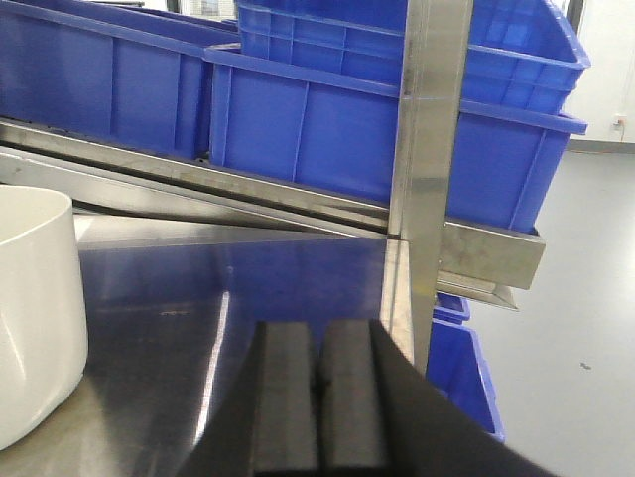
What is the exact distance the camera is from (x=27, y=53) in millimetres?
727

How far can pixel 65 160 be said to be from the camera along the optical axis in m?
0.666

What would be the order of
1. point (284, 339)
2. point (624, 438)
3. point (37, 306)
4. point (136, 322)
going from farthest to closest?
point (624, 438) > point (136, 322) > point (37, 306) > point (284, 339)

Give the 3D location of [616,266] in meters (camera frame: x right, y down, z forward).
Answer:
(1.498, 0.223, 2.480)

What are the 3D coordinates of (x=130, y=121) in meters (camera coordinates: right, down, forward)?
(-0.275, -0.148, 0.728)

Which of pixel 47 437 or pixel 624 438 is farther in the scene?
pixel 624 438

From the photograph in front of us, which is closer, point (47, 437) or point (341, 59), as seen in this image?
point (47, 437)

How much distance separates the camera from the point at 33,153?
2.177ft

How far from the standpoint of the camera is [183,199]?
61.2cm

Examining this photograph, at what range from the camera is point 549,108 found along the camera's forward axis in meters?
0.570

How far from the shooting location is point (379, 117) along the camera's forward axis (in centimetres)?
59.5

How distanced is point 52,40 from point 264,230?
17.25 inches

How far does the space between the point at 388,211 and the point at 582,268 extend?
2.248 m

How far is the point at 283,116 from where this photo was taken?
0.627 meters

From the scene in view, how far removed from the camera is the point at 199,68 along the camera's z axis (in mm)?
683

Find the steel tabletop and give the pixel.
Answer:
(249, 288)

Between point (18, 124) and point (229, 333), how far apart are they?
0.524 metres

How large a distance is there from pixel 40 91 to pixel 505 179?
0.672 metres
